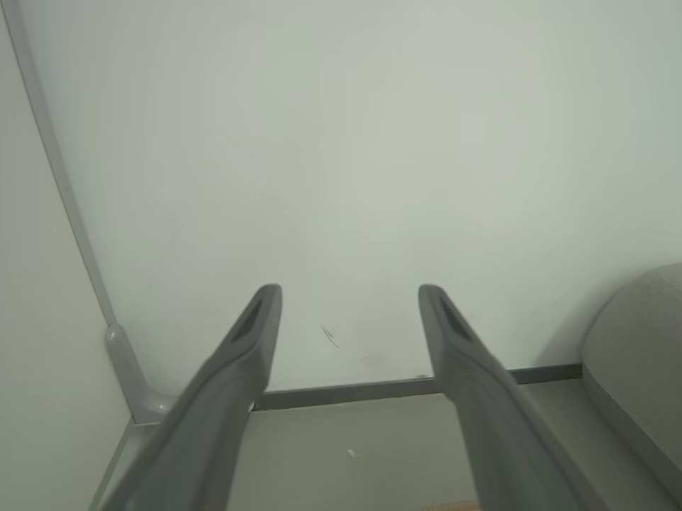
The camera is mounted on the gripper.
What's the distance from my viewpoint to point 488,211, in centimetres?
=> Approximately 55 centimeters
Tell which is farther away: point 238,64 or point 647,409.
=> Point 647,409
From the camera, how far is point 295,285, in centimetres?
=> Approximately 58 centimeters
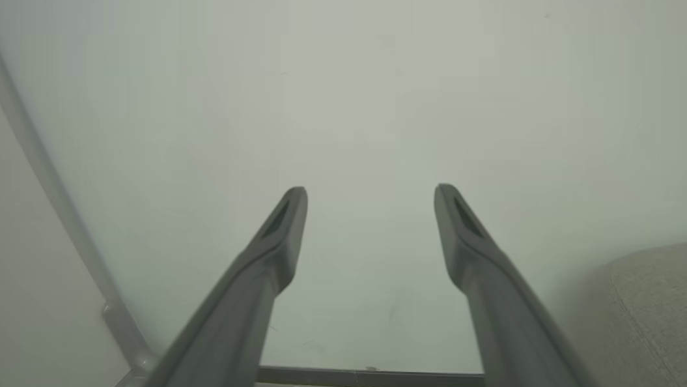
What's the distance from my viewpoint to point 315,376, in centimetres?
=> Approximately 67 centimeters
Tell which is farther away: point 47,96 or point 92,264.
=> Point 92,264
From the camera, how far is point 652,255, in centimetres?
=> Approximately 33 centimeters
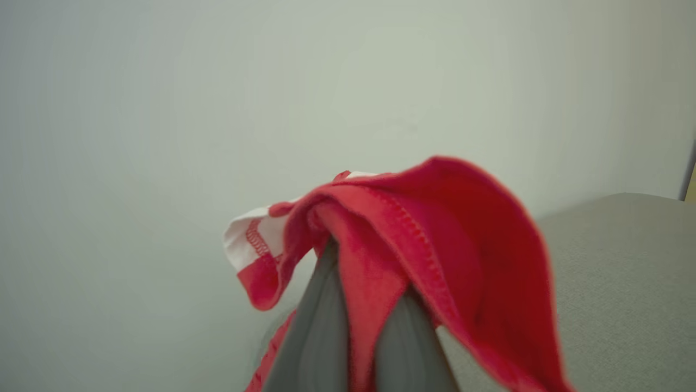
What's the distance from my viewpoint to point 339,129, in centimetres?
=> Approximately 44 centimeters
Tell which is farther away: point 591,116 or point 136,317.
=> Point 591,116
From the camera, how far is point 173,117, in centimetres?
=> Approximately 36 centimeters
